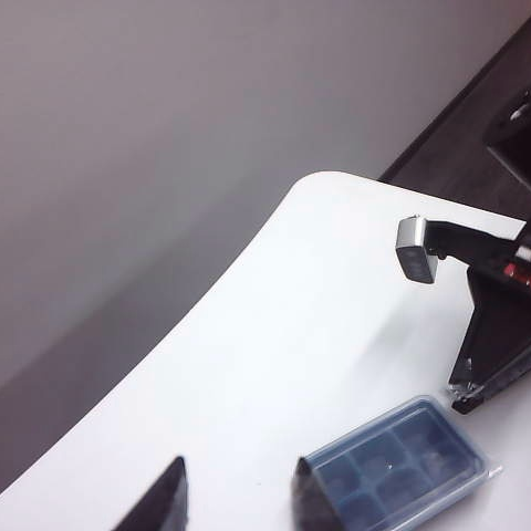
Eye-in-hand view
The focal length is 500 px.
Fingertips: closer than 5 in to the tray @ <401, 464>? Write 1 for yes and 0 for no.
0
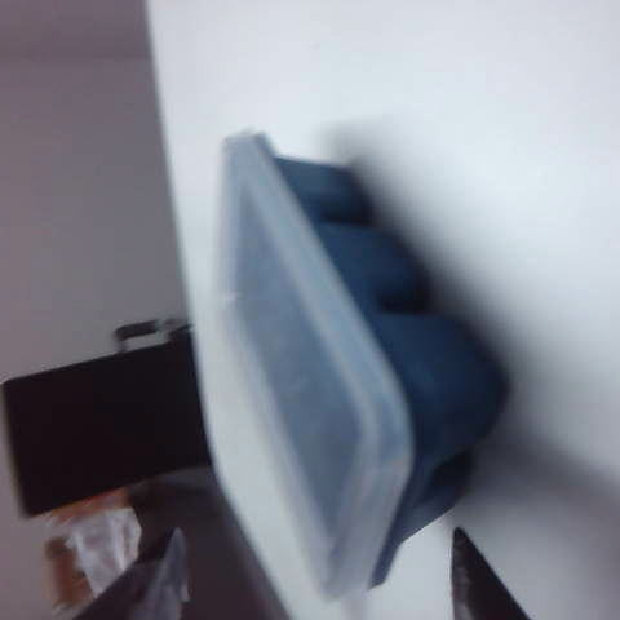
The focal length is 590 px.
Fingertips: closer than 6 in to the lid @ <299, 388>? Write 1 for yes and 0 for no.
1
